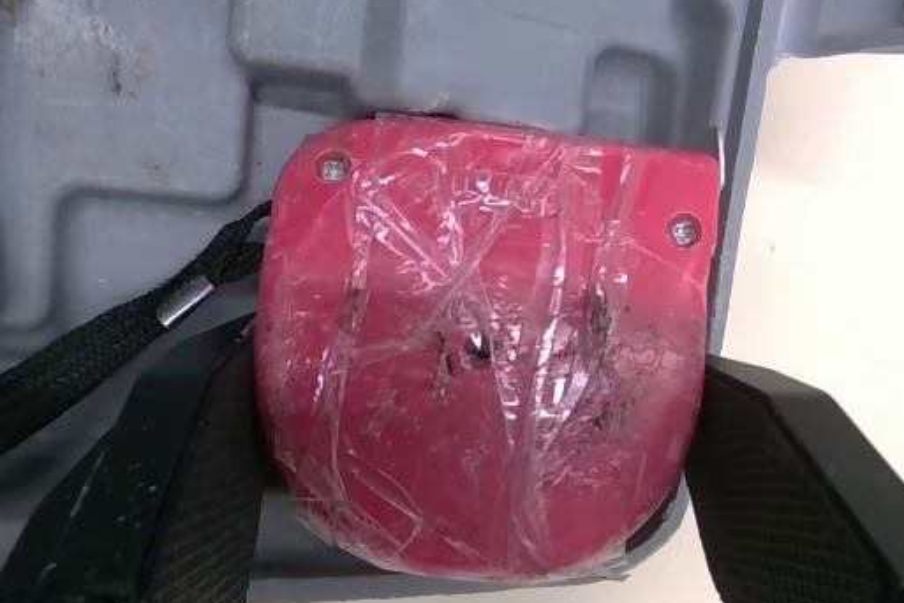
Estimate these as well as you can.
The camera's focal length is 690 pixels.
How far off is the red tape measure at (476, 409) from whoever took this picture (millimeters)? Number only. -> 82
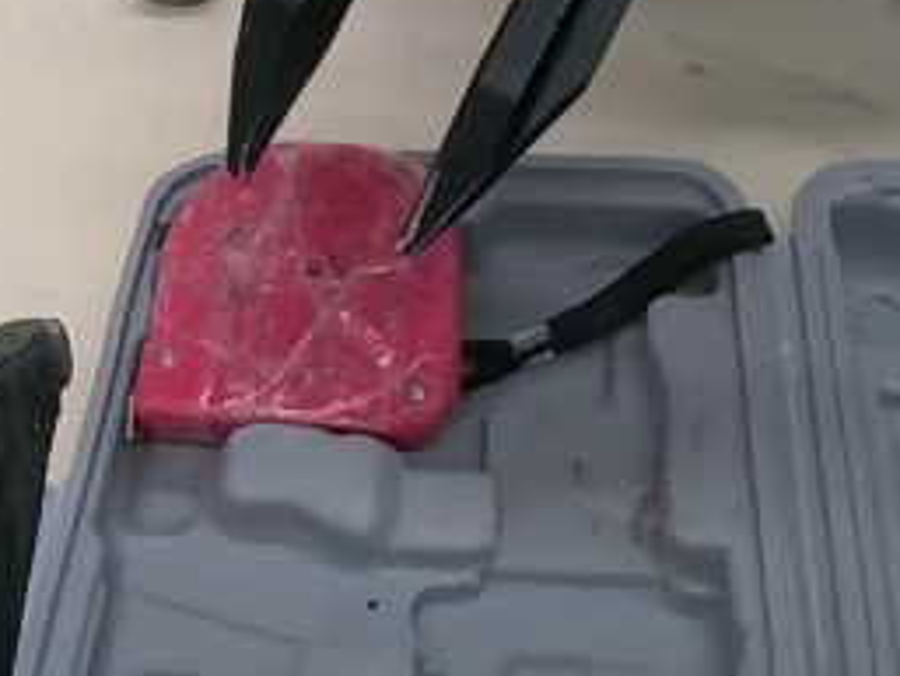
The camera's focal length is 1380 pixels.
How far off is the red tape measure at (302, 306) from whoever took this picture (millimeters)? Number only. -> 254
